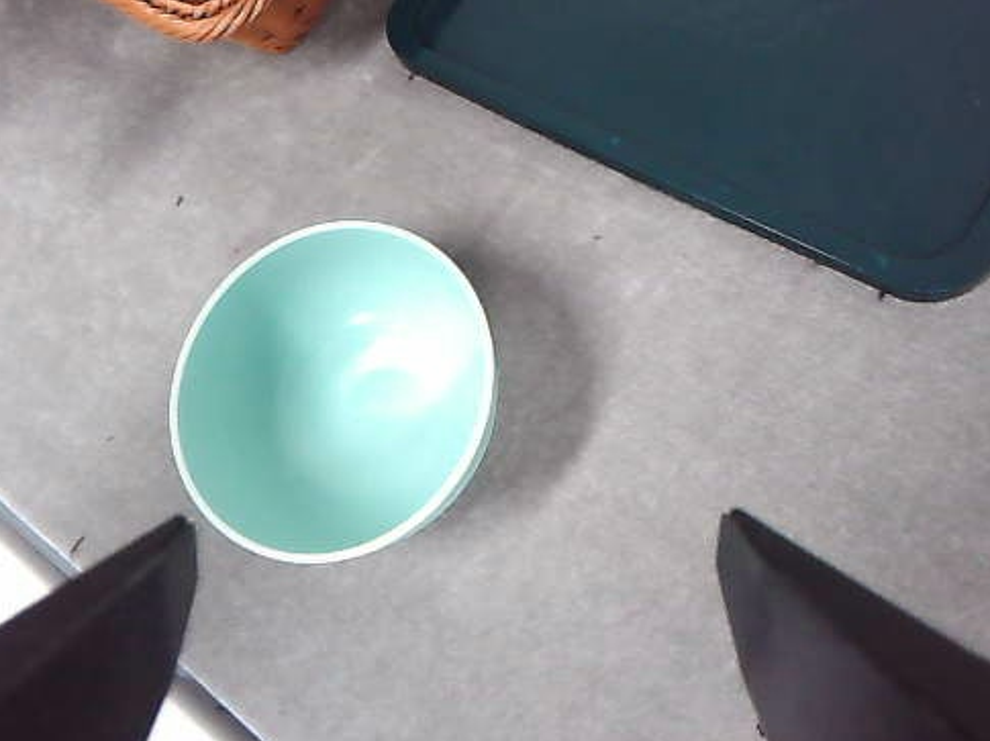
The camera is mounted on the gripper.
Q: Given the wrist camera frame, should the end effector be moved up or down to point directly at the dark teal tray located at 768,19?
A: Up.
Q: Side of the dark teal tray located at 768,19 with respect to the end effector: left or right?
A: Right.
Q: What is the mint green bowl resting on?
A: A grey, mottled surface
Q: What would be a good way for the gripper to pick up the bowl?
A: Pinch its rim gently from above
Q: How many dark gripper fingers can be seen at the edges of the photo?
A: Two
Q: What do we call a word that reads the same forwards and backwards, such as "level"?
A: A word that reads the same in both directions is called a palindrome.
